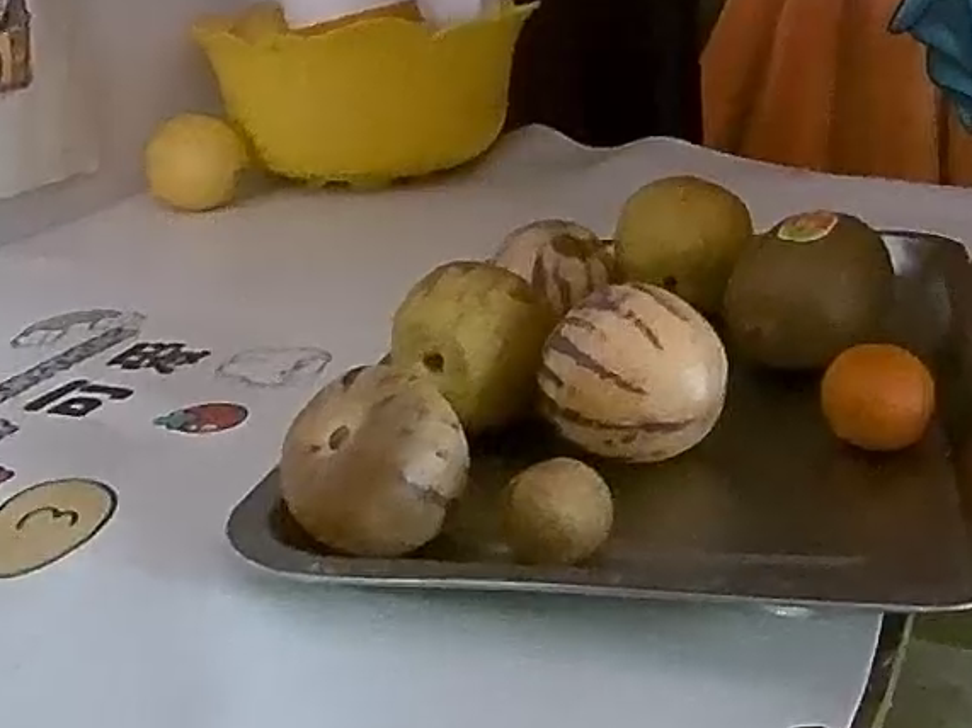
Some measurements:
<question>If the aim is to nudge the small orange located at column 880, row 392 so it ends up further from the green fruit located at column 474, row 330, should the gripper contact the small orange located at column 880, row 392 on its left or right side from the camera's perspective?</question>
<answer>left</answer>
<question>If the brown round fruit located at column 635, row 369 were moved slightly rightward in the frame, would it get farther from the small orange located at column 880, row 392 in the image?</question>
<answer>no</answer>
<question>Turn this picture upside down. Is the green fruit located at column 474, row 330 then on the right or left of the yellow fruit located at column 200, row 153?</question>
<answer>left</answer>
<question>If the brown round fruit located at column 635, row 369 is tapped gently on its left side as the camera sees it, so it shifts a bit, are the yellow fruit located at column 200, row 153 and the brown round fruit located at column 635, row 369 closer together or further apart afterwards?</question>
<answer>further apart</answer>
